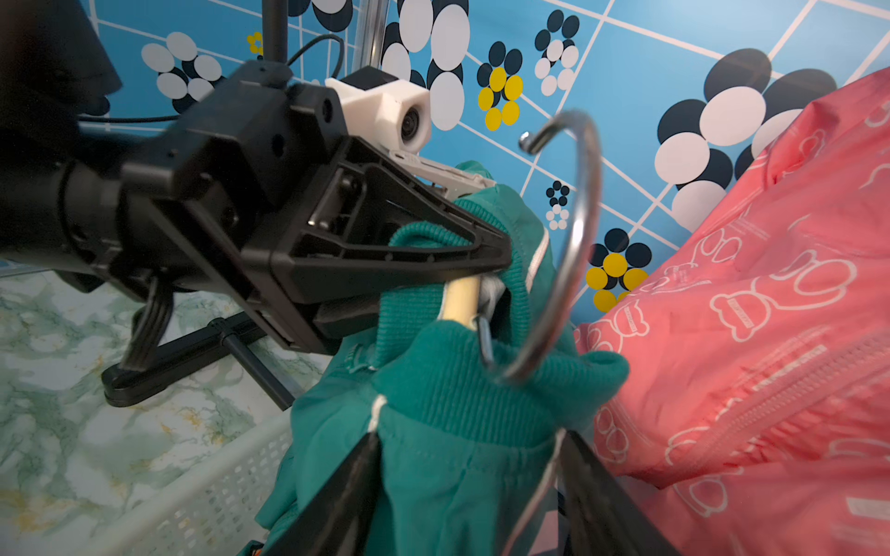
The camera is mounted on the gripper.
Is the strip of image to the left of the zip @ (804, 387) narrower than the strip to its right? no
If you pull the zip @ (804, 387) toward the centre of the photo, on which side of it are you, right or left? left
